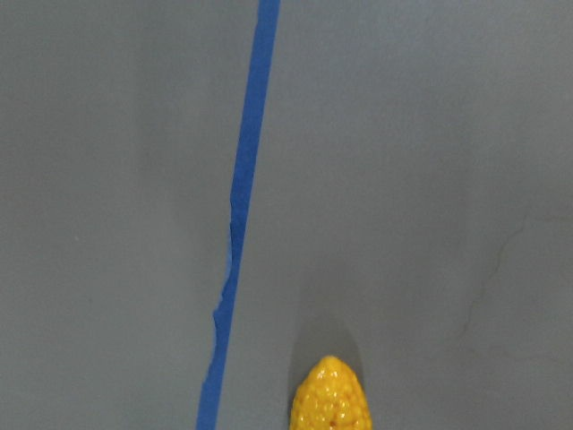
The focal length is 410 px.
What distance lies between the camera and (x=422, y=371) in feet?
0.681

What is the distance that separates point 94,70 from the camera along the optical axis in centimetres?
20.2

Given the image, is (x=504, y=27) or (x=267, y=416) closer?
(x=504, y=27)

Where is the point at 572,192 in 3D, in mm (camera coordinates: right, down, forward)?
(137, -10, 198)

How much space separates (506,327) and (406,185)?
86mm

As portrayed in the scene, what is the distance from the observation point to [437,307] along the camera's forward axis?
204mm

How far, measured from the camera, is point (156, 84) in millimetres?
201

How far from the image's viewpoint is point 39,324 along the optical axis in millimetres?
214

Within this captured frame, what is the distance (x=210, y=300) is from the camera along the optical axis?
0.209m

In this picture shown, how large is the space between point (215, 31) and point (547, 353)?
0.226 meters

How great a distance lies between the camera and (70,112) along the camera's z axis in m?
0.204

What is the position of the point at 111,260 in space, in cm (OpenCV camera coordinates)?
(-8.9, 2.4, 20.9)

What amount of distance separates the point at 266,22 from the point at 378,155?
83 millimetres

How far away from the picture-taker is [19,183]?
208 mm

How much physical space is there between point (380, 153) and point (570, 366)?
14.2 cm

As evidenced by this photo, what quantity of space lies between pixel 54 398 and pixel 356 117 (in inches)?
8.40

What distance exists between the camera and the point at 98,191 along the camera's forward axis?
8.13 inches

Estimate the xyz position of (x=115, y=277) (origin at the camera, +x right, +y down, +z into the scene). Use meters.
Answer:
(-0.087, 0.032, 0.210)

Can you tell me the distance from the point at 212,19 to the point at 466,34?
0.395ft
